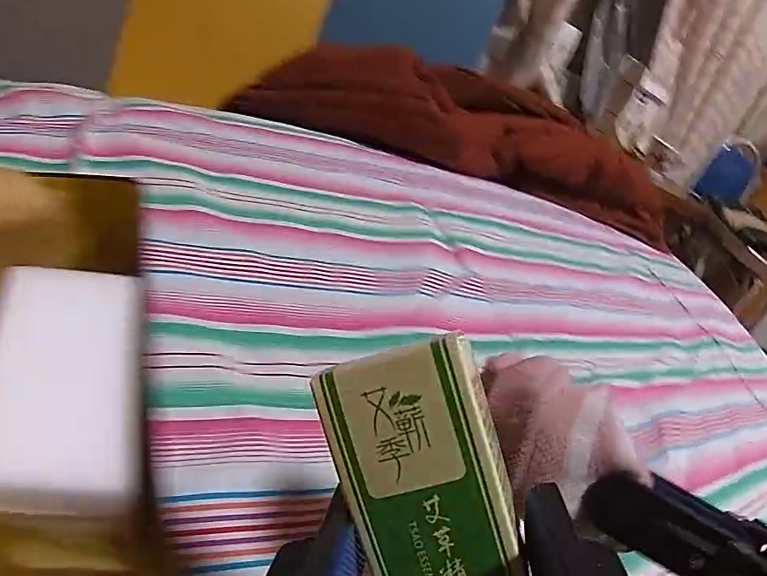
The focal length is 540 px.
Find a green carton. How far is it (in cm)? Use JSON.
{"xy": [432, 513], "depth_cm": 10.3}
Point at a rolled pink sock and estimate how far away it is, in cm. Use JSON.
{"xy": [549, 417], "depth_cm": 15.3}
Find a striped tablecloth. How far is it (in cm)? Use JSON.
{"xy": [371, 287], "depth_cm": 36.7}
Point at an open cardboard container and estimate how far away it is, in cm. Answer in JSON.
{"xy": [112, 233], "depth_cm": 21.9}
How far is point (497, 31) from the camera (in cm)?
113.8
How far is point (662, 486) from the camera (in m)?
0.179
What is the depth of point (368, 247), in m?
0.405
